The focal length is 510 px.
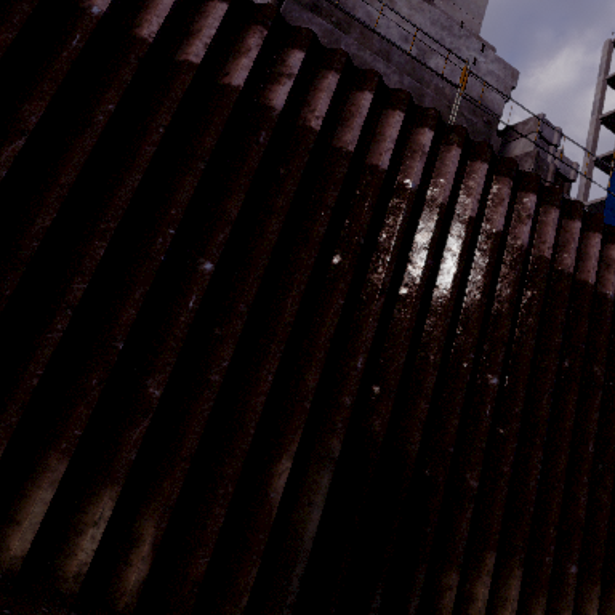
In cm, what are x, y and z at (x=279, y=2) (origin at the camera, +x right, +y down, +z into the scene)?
(-39, -431, 687)

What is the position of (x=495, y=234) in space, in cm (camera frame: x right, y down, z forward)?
(270, -106, 693)

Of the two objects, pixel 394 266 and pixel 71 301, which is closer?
pixel 71 301

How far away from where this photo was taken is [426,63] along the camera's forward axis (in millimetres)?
7550

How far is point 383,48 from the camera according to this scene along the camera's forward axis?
730cm

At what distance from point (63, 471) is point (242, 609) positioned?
7.08ft

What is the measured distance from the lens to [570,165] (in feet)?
26.6

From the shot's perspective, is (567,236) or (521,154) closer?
(567,236)

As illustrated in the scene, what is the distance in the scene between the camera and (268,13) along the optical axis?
591cm

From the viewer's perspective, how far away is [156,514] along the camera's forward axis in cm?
528

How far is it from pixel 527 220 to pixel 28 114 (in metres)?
6.26

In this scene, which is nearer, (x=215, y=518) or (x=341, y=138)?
(x=215, y=518)

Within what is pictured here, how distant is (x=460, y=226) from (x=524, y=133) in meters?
2.98

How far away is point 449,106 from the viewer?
7.62m

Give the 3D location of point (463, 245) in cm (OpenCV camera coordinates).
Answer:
(215, -86, 671)

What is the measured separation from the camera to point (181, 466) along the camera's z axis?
17.5 ft

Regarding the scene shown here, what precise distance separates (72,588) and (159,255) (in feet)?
9.65

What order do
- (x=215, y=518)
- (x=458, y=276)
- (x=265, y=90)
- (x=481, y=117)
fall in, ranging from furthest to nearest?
1. (x=481, y=117)
2. (x=458, y=276)
3. (x=265, y=90)
4. (x=215, y=518)

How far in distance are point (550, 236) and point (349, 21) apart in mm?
4416

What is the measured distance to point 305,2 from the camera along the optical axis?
6.88 meters

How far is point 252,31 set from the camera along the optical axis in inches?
231

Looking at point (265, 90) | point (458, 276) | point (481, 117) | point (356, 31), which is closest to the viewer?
point (265, 90)

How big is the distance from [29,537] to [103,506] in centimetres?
55
